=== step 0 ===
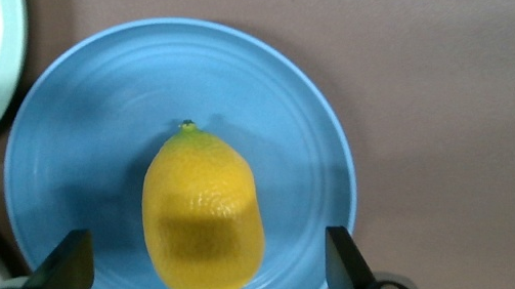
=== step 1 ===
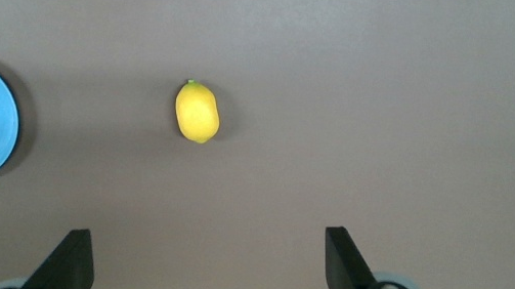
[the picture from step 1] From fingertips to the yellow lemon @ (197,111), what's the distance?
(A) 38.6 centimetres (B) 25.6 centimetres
(A)
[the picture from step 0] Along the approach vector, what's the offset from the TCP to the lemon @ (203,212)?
1.3 centimetres.
